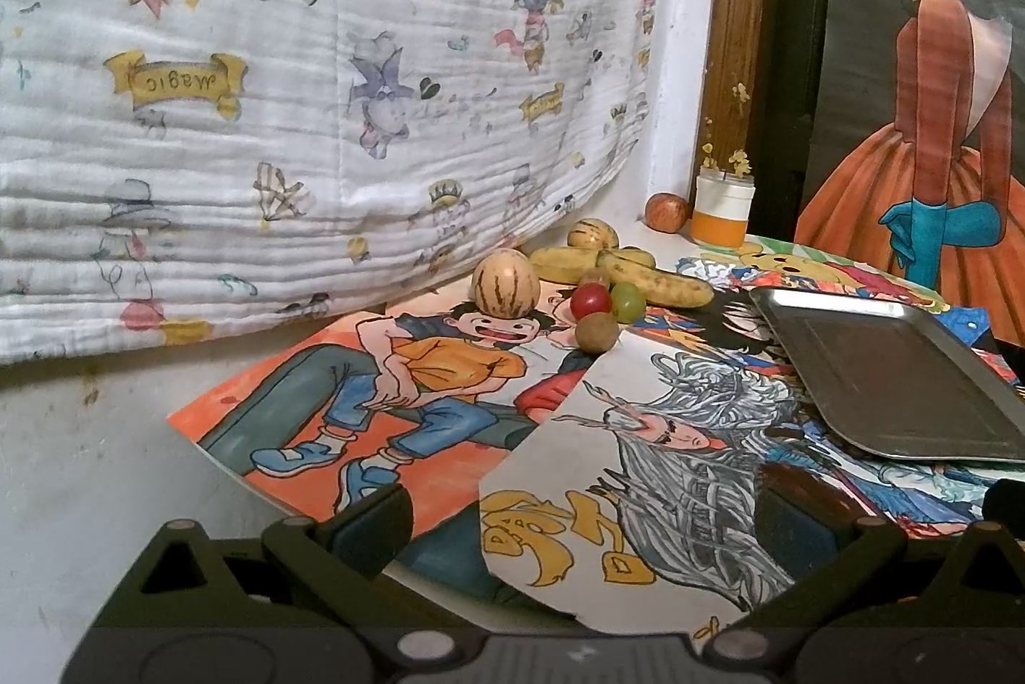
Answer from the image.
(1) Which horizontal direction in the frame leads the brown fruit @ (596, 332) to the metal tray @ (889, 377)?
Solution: Right
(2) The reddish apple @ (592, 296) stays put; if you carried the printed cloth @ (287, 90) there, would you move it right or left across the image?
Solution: Right
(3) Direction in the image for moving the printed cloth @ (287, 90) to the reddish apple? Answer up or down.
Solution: Down
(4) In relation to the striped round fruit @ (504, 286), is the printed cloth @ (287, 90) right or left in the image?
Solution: Left
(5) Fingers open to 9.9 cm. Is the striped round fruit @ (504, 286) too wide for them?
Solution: No
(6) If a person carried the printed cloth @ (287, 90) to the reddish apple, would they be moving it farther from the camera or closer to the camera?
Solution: Farther
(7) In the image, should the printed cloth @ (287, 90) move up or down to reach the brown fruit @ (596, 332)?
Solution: Down
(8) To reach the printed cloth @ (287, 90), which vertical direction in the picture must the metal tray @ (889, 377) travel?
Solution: Up
